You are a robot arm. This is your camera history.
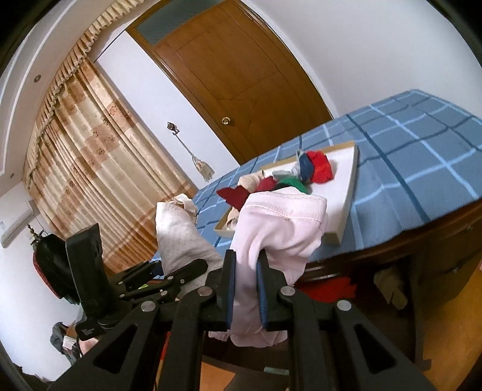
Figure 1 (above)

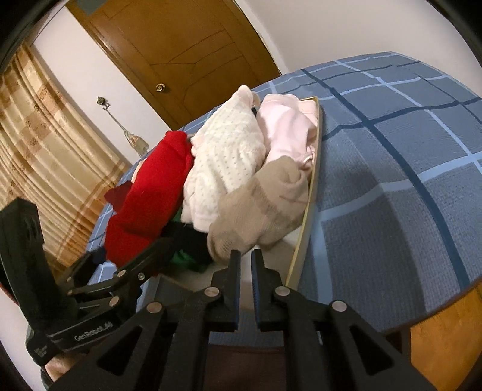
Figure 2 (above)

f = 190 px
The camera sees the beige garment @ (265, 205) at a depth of 0.11 m.
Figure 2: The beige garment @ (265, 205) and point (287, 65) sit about 1.43 m from each other.
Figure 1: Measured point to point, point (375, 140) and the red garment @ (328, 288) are 0.35 m apart.
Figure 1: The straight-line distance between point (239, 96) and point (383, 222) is 1.39 m.
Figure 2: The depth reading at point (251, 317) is 0.12 m.
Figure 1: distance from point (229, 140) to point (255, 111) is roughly 0.32 m
